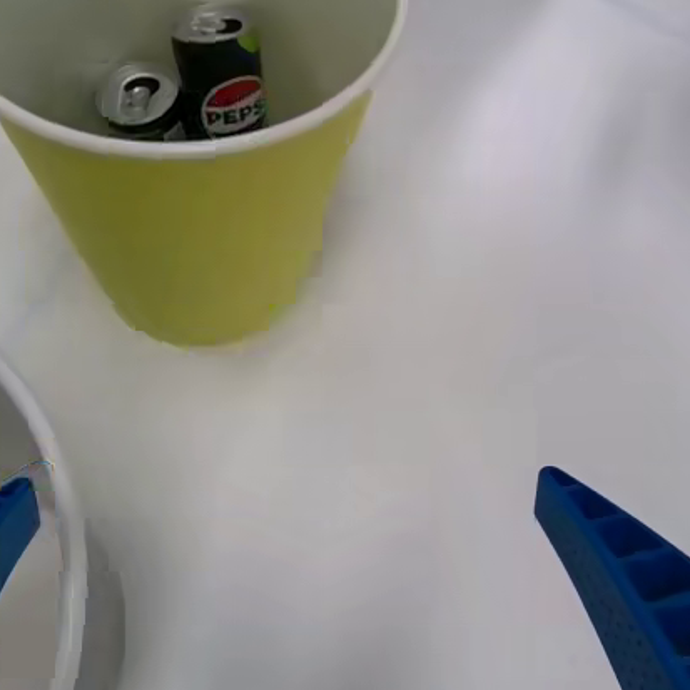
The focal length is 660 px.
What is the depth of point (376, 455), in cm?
42.5
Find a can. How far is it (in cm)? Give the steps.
Position in the image: (219, 60)
Edges: (180, 76), (259, 61)
Span in pixels = sqrt((259 - 180)^2 + (76 - 61)^2) = 80 px
Real span: about 4.6 cm
Depth = focal length * real span / span in pixels = 660 * 4.6 / 80 = 37.9 cm
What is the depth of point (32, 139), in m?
0.253
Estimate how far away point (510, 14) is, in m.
0.640
